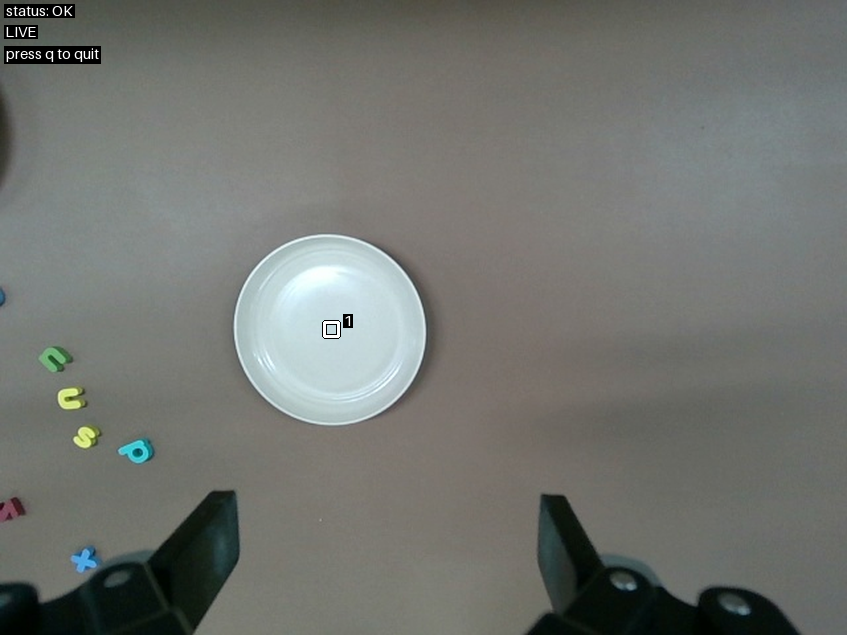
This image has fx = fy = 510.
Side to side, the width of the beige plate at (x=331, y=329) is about 200 mm.
